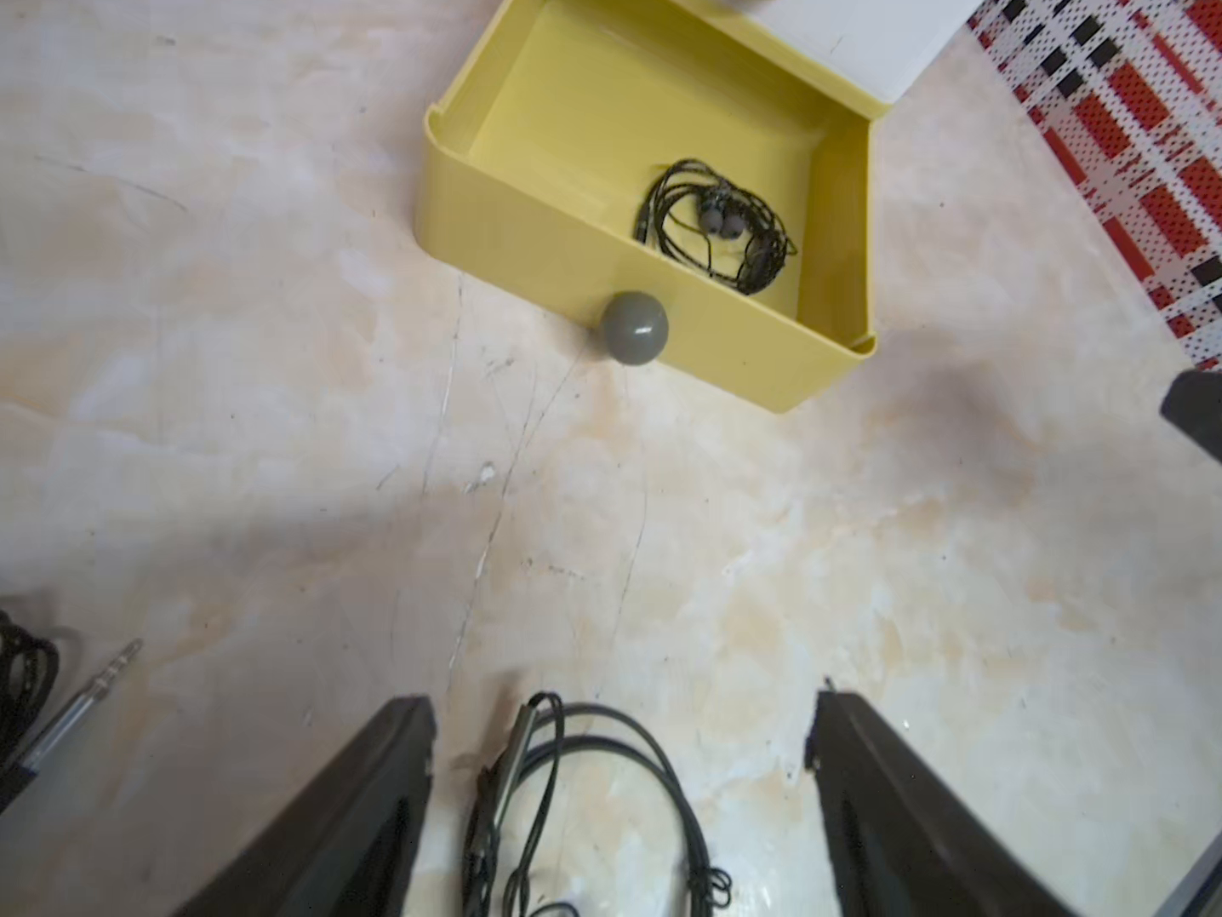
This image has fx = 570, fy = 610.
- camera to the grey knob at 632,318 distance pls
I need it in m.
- 0.228 meters
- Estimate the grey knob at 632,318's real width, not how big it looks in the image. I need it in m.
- 0.027 meters
